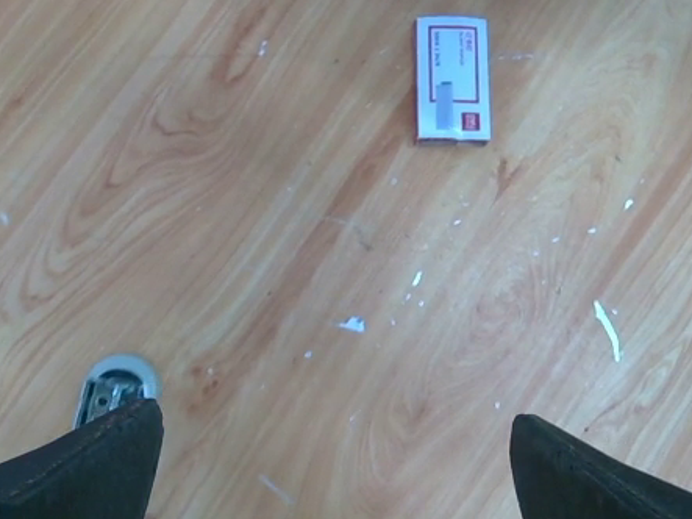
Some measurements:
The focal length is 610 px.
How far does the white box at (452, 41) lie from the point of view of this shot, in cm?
Roughly 32.4 centimetres.
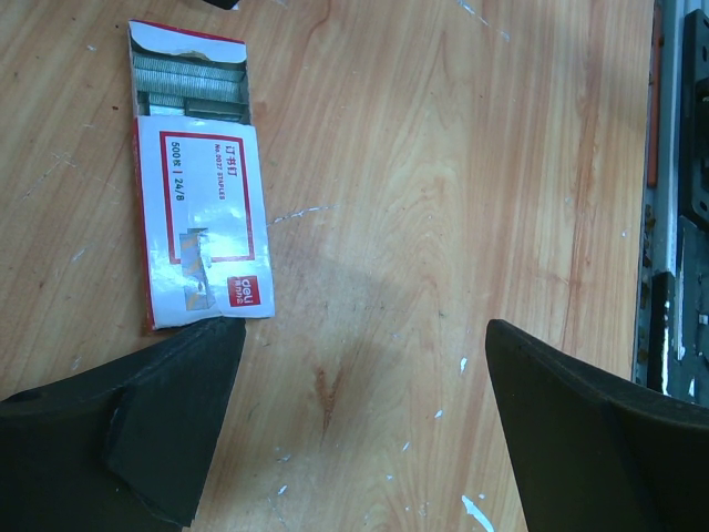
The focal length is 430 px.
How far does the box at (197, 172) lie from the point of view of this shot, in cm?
Roughly 14.0 centimetres.
